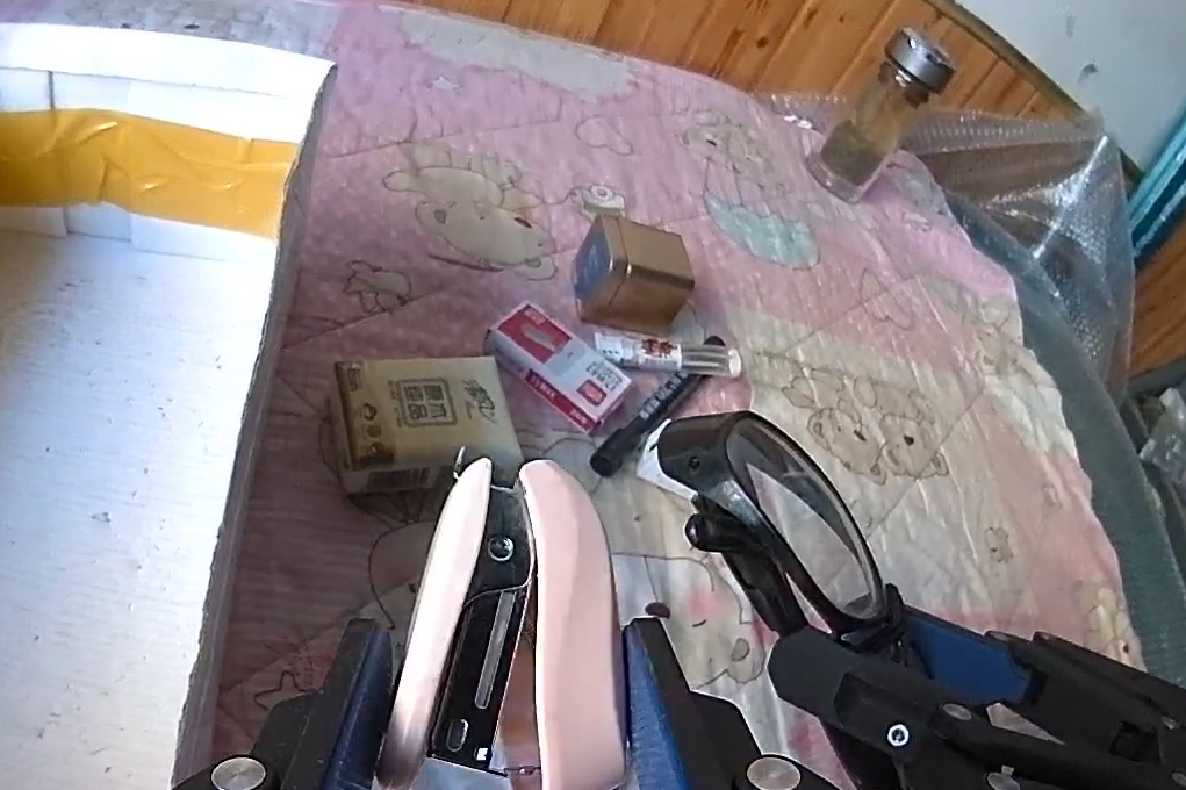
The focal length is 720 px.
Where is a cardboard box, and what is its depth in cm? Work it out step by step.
Pixel: (531, 345)
Endpoints: (503, 318), (612, 410)
Size in the image = sqrt((612 - 503)^2 + (410 - 318)^2) = 143 px
Actual size ≈ 7.1 cm
Depth = focal length * actual size / size in the image = 720 * 7.1 / 143 = 35.7 cm
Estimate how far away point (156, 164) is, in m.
0.285
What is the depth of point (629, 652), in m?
0.114
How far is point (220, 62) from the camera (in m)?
0.245
